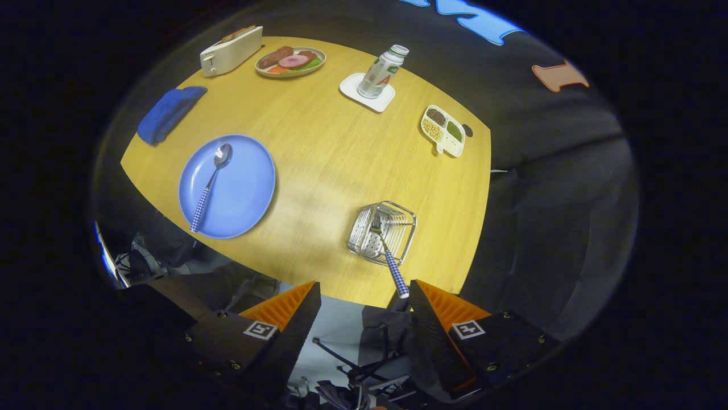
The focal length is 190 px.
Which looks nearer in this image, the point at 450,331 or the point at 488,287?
the point at 450,331

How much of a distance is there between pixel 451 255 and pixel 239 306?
26.37 inches

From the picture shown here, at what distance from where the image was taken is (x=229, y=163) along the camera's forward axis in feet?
0.861

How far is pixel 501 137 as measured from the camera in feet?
1.888

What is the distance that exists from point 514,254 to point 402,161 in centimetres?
51.3

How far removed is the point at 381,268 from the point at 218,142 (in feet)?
1.399

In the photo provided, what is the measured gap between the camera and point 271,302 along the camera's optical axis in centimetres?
9.6

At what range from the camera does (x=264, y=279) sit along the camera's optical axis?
0.787 m

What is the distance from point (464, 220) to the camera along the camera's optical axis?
43.4cm

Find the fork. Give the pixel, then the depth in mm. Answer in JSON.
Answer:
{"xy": [388, 255], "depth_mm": 252}

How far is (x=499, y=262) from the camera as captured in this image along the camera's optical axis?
0.496 meters

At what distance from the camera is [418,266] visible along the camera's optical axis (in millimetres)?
375

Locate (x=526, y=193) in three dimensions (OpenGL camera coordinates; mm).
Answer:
(604, 83, -514)

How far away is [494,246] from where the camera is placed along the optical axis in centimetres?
54.1

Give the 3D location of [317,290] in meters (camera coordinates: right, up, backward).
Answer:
(-0.042, -0.074, -0.137)

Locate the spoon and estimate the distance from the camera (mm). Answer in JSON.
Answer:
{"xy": [210, 185], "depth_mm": 246}

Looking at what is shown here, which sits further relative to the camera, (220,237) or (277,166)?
(277,166)

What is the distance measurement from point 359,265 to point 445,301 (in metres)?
0.248

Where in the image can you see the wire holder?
(387, 232)

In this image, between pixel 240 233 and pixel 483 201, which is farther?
pixel 483 201
